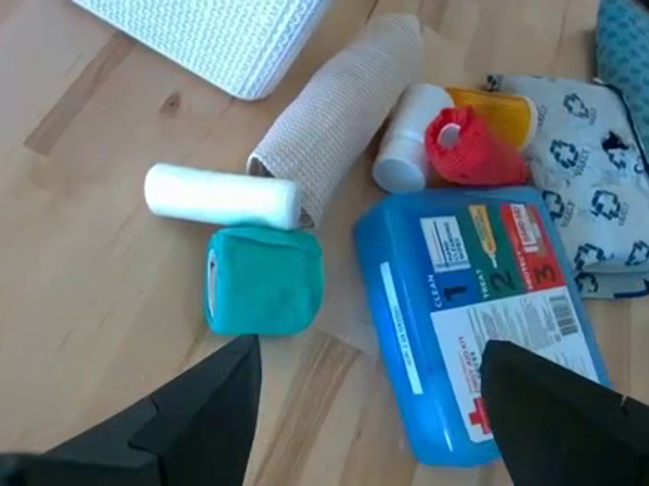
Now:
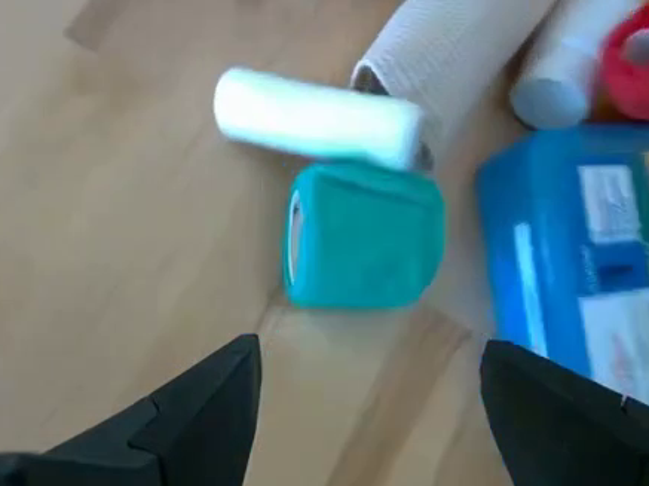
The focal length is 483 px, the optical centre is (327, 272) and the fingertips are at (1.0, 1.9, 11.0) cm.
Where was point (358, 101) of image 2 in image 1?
[251, 182]
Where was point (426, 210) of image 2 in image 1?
[308, 256]
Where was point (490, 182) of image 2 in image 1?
[362, 233]
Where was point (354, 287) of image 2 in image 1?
[258, 319]
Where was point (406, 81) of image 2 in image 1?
[285, 166]
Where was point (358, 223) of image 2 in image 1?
[258, 268]
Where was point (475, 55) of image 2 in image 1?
[337, 145]
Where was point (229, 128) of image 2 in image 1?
[157, 207]
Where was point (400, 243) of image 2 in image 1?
[290, 280]
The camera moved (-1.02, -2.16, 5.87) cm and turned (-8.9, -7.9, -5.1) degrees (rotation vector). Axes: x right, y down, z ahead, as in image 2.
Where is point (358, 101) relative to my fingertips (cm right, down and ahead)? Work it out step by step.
Same point in image 1: (251, 182)
Lens distortion: small
With the camera's turn undone = (251, 182) rotated by (8.9, 7.9, 5.1) degrees = (328, 99)
Parallax in x = 328 - 358 = -30 px
Pixels from centre = 328 - 327 = 1 px
Depth = (focal length · move right - pixels from centre · move ahead) / parallax = (483 · (-1.02) - 1 · 5.87) / (-30) = (-492.66 - 5.87) / (-30) = -498.53 / (-30) = 16.6 cm
Right of the camera = (x - centre x) · depth / focal length = (358 - 327) · 16.6 / 483 = 1.1 cm
Down from the camera = (y - centre y) · depth / focal length = (101 - 272) · 16.6 / 483 = -5.9 cm
Offset = (right, down, depth) - fingertips = (1.1, -5.9, 16.6) - (1.0, 1.9, 11.0) = (0.1, -7.8, 5.6) cm
Between the fingers? no
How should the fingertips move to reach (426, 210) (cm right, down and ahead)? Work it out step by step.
Same point in image 1: (308, 256)
Lens distortion: small
With the camera's turn undone = (308, 256) rotated by (8.9, 7.9, 5.1) degrees = (380, 181)
Parallax in x = 380 - 426 = -46 px
Pixels from centre = 380 - 327 = 53 px
Depth = (focal length · move right - pixels from centre · move ahead) / parallax = (483 · (-1.02) - 53 · 5.87) / (-46) = (-492.66 - 311.11) / (-46) = -803.77 / (-46) = 17.5 cm
Right of the camera = (x - centre x) · depth / focal length = (426 - 327) · 17.5 / 483 = 3.6 cm
Down from the camera = (y - centre y) · depth / focal length = (210 - 272) · 17.5 / 483 = -2.2 cm
Offset = (right, down, depth) - fingertips = (3.6, -2.2, 17.5) - (1.0, 1.9, 11.0) = (2.6, -4.1, 6.5) cm
Between the fingers? no
